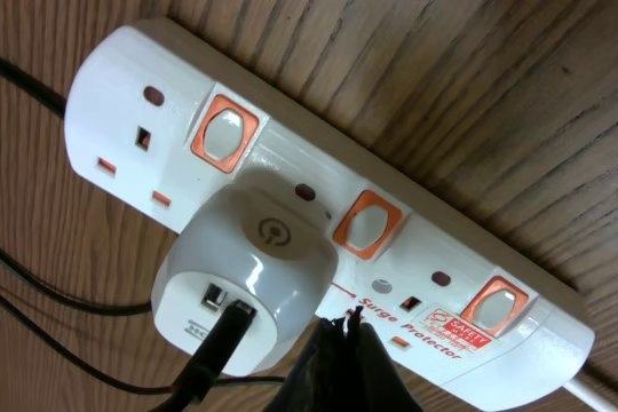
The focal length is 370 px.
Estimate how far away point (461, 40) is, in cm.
10.6
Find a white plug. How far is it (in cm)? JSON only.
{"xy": [250, 256], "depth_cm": 9.6}
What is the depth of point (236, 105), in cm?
11.3
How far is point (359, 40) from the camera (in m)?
0.112
